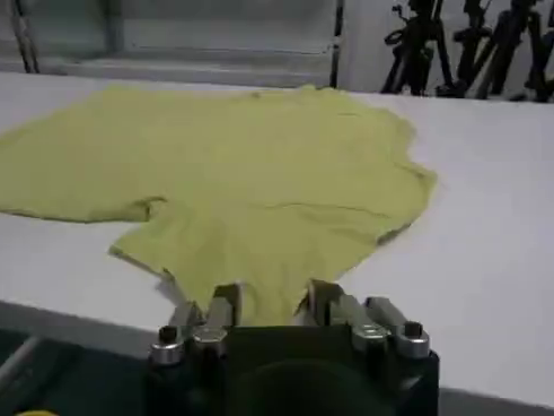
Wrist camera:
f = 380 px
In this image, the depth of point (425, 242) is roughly 0.28 m.
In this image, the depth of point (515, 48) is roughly 1.13 m.
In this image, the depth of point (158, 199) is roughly 0.31 m.
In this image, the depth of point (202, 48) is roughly 1.50 m.
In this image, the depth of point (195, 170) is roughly 0.38 m.
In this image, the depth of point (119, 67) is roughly 1.23 m.
